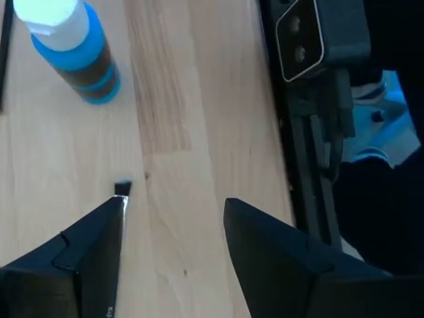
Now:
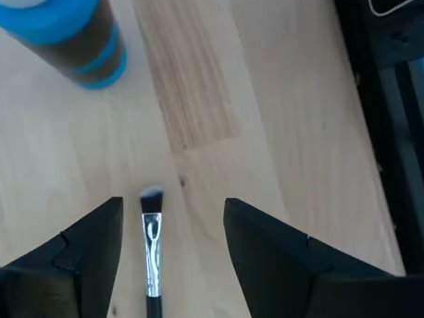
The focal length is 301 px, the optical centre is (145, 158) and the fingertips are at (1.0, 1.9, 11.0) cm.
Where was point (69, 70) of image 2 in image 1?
[78, 88]
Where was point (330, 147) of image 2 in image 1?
[254, 166]
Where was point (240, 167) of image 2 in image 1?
[188, 172]
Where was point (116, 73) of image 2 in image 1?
[110, 95]
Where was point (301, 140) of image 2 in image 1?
[234, 158]
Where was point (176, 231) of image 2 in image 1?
[137, 212]
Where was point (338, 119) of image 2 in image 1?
[261, 147]
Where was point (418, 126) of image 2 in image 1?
[314, 160]
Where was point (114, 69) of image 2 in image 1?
[109, 92]
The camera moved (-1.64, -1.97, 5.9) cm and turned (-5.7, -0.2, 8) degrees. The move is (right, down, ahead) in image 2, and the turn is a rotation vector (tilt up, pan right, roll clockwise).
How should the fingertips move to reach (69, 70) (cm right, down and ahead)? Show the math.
In image 1: (78, 88)
Lens distortion: small
With the camera's turn undone = (78, 88) rotated by (5.7, 0.2, -8) degrees = (66, 66)
Parallax in y = 66 - 70 = -4 px, too small to triangulate
Depth: about 11.4 cm
Right of the camera = (x - centre x) * depth / focal length = (69 - 145) * 11.4 / 301 = -2.9 cm
Down from the camera = (y - centre y) * depth / focal length = (70 - 158) * 11.4 / 301 = -3.3 cm
Offset = (right, down, depth) - fingertips = (-2.9, -3.3, 11.4) - (1.0, 1.9, 11.0) = (-3.9, -5.2, 0.4) cm
Would closing now pinch that exact spot? no
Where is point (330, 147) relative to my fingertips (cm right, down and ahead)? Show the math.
In image 1: (254, 166)
Lens distortion: small
With the camera's turn undone = (254, 166) rotated by (5.7, 0.2, -8) degrees = (254, 121)
Parallax in x = 254 - 330 = -76 px
Pixels from centre = 254 - 145 = 109 px
Depth = (focal length * move right - pixels from centre * move ahead) / parallax = (301 * (-1.64) - 109 * 5.9) / (-76) = (-493.64 - 643.1) / (-76) = -1136.74 / (-76) = 15.0 cm
Right of the camera = (x - centre x) * depth / focal length = (330 - 145) * 15.0 / 301 = 9.2 cm
Down from the camera = (y - centre y) * depth / focal length = (147 - 158) * 15.0 / 301 = -0.5 cm
Offset = (right, down, depth) - fingertips = (9.2, -0.5, 15.0) - (1.0, 1.9, 11.0) = (8.2, -2.4, 4.0) cm
Would closing now pinch that exact spot? no
